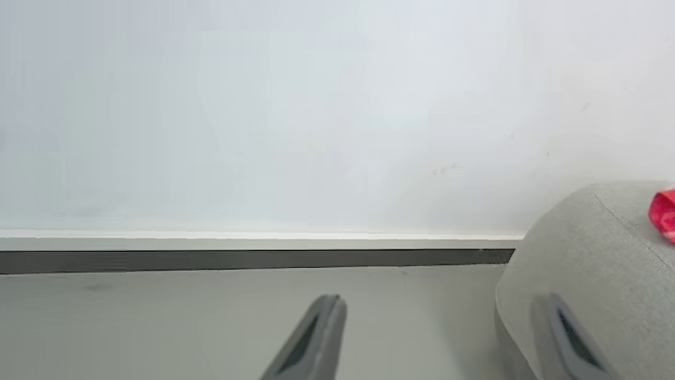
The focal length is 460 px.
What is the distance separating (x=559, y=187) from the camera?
831 millimetres

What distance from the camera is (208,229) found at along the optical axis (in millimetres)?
717

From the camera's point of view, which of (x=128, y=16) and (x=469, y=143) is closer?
(x=128, y=16)

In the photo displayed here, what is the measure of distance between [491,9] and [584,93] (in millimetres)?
236

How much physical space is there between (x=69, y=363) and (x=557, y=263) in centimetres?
59.8

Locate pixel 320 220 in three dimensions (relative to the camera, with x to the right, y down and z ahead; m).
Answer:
(-0.027, 0.049, 0.756)

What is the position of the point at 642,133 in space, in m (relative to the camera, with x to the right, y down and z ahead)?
(0.571, -0.116, 0.806)

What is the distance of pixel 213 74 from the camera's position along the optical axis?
605 millimetres

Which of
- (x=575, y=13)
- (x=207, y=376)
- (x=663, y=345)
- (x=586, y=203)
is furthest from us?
(x=575, y=13)

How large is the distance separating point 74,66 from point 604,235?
24.08 inches

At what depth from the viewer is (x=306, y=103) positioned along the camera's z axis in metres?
0.646

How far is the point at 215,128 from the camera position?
0.640m

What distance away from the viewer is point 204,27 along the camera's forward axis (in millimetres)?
576

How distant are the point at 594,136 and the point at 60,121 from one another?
2.584 ft

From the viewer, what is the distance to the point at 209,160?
66.2 cm

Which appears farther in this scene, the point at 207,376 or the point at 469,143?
the point at 469,143

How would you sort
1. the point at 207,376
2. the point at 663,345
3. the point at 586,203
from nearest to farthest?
the point at 663,345 < the point at 586,203 < the point at 207,376

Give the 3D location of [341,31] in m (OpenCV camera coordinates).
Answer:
(0.008, -0.190, 0.607)

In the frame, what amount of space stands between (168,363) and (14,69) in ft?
1.186

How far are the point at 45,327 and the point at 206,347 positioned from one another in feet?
0.624

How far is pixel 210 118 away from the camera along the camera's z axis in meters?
0.632

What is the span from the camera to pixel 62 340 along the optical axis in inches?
23.69

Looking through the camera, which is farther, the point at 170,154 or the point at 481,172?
the point at 481,172
